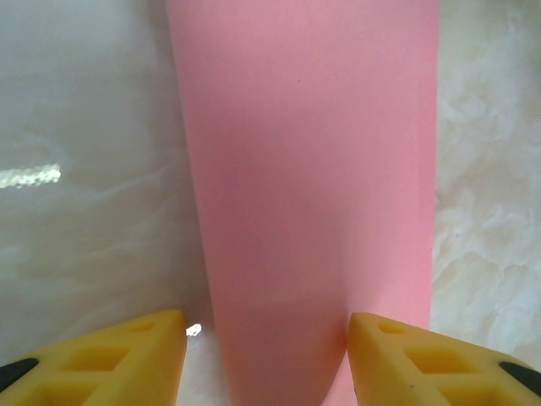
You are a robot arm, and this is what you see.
To aim directly at the pink sheet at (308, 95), the end effector must shift, in its own camera frame, up.
The approach depth from the fingertips to the pink sheet is about 1in.
To line up with the pink sheet, the gripper must shift right.
